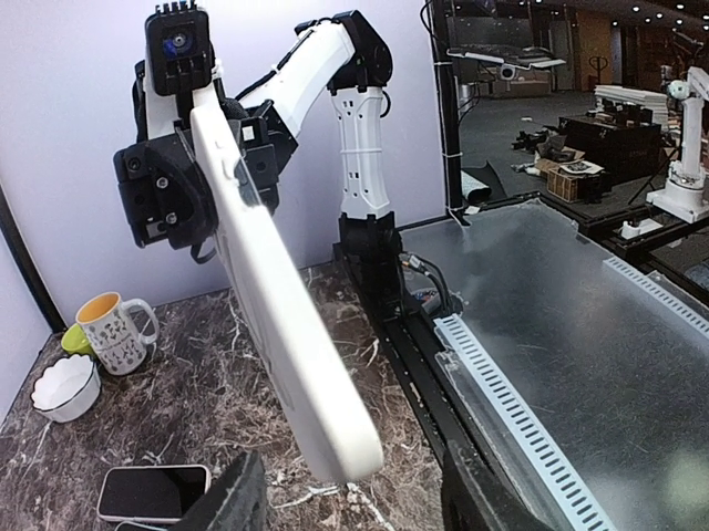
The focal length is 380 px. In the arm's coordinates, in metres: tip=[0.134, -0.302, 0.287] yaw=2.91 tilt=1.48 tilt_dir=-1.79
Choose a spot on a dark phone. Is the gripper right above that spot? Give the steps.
Dark phone: at (156, 495)
Spot straight below the gripper: (354, 468)
Gap right in the picture: about -0.267 m
Gap up in the picture: about 0.117 m (measured in the arm's xy plane; from this camera angle, the point appears below the landing spot)
Picture right, in the arm's axes = (cos(yaw), sin(yaw)) = (cos(2.91), sin(2.91)) = (-0.973, 0.230)
Picture up, in the arm's axes = (-sin(yaw), cos(yaw)) = (-0.230, -0.973)
Move = gap right * picture right + gap up * picture up = -0.267 * (-0.973, 0.230) + 0.117 * (-0.230, -0.973) = (0.233, -0.175) m
Target = tip + move = (0.134, -0.302) + (0.233, -0.175) = (0.367, -0.477) m
Distance to move = sqrt(0.233^2 + (-0.175)^2) = 0.291 m
Lined up (within 0.02 m)? 0.291 >= 0.02, so no
